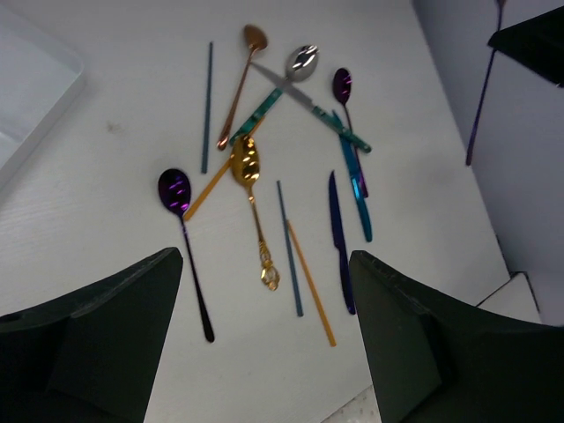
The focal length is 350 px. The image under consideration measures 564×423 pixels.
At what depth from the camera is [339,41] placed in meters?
0.575

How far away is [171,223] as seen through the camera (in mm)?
405

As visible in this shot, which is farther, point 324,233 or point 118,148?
point 324,233

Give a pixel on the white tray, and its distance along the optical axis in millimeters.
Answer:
[31,92], 359 millimeters

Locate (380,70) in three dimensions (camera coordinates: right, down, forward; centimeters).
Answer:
(18.1, -26.1, 60.9)

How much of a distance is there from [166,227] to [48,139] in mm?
154

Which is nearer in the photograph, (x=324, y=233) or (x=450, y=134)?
(x=324, y=233)

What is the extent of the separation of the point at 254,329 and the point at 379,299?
34.5 centimetres

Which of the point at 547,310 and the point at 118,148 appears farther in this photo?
the point at 547,310

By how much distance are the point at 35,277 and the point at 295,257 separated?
296 mm

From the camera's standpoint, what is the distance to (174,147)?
421 millimetres

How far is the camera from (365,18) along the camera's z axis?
613mm

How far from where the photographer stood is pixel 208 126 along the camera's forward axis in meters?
0.444

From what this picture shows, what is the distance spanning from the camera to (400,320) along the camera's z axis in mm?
91

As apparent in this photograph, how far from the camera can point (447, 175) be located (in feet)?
2.112

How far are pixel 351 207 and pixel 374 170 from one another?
0.084 m

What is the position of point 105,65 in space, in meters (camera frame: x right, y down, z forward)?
(-0.203, -0.177, 0.400)

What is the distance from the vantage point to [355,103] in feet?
1.863
